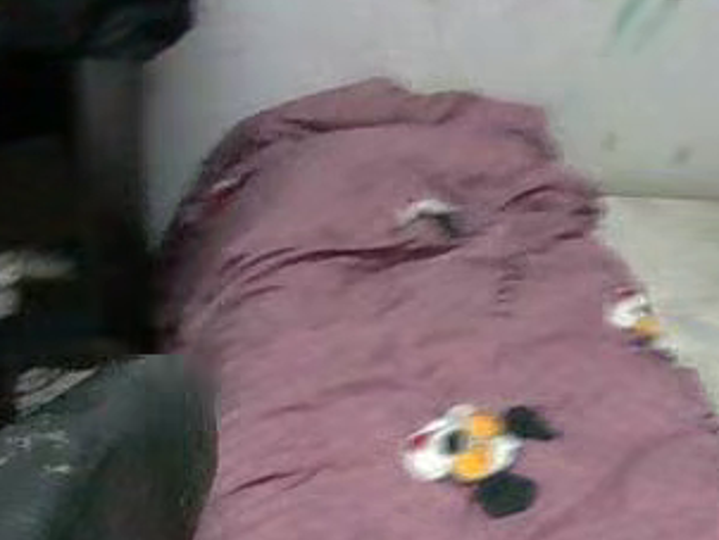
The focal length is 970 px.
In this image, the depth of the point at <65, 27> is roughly 910 mm.
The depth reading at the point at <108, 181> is 1054 mm.
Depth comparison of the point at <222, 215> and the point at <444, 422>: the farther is the point at <222, 215>.
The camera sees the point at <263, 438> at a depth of 775 mm.
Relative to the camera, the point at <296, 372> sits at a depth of 851 mm.
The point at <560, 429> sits 789 mm from the camera.
